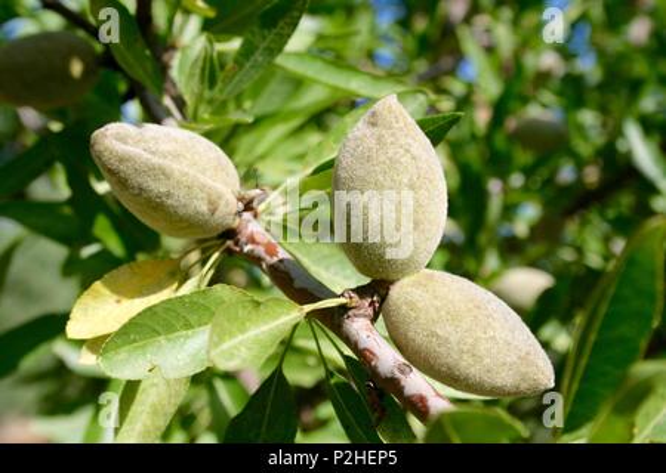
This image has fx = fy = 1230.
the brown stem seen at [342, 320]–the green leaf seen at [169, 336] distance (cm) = 3.6
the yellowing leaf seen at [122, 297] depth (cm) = 28.1
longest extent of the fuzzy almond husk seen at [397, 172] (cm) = 3.8
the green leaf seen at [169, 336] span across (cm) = 1.6
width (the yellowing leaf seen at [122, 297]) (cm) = 1.1
